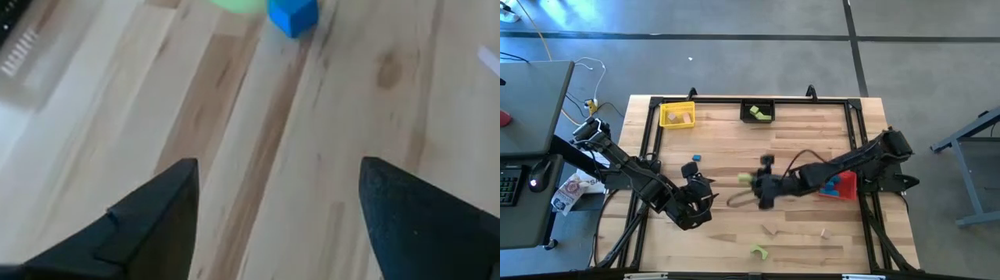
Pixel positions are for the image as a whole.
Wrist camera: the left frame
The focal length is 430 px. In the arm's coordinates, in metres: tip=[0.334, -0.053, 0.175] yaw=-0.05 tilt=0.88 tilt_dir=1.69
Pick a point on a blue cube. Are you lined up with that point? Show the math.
Blue cube: at (292, 5)
Going straight down, the gripper lands at: (321, 277)
Error right in the image ≈ -0.005 m
Error up in the image ≈ 0.197 m
Image right, in the arm's axes = (cos(yaw), sin(yaw)) = (cos(-0.05), sin(-0.05)) = (0.999, -0.050)
Image up, in the arm's axes = (-sin(yaw), cos(yaw)) = (0.050, 0.999)
Move = error right × image right + error up × image up = -0.005 × (0.999, -0.050) + 0.197 × (0.050, 0.999) = (0.005, 0.197) m
Target = tip + move = (0.334, -0.053) + (0.005, 0.197) = (0.339, 0.144) m
Length of the move = √(0.005² + 0.197²) = 0.197 m
Lined up (within 0.02 m)? 0.197 ≥ 0.02, so no
